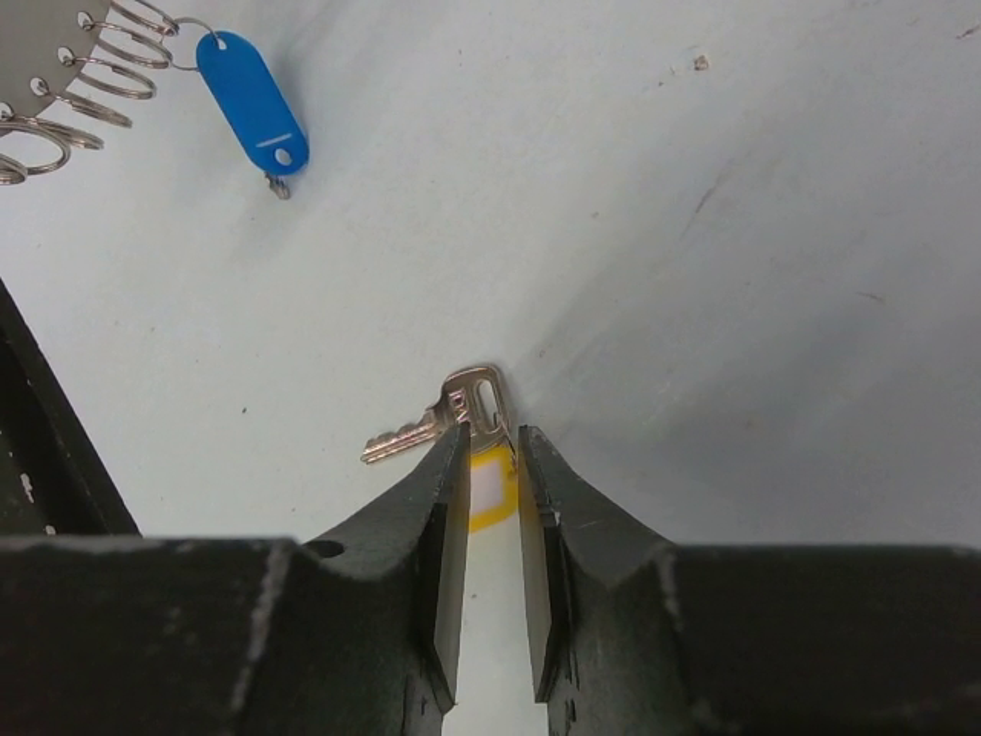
> If you trim the photo inward from its left edge, which gets cut off first, the yellow tag at pixel 492,468 or the blue-capped key at pixel 236,75?
the blue-capped key
> If the camera image is displayed rotated a half-turn, which side, left or right, would the blue-capped key at pixel 236,75 be on relative to the yellow tag at pixel 492,468?
right
